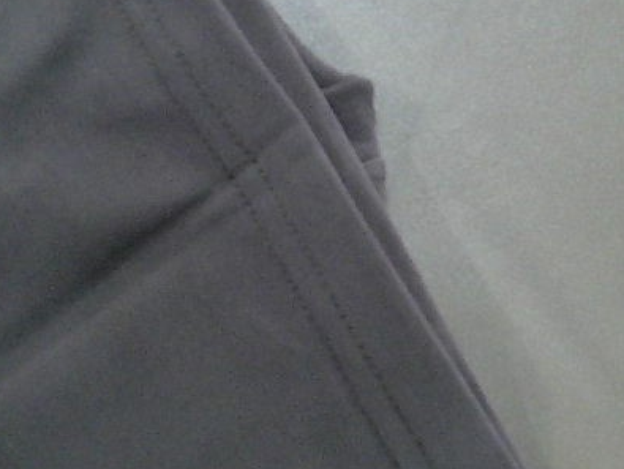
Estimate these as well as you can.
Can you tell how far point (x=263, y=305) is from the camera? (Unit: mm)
159mm

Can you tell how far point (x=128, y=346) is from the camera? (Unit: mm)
155mm

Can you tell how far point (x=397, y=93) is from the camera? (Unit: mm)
169mm

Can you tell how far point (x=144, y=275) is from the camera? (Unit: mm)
159mm

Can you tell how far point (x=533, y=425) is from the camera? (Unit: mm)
156mm

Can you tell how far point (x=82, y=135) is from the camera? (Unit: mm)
164mm

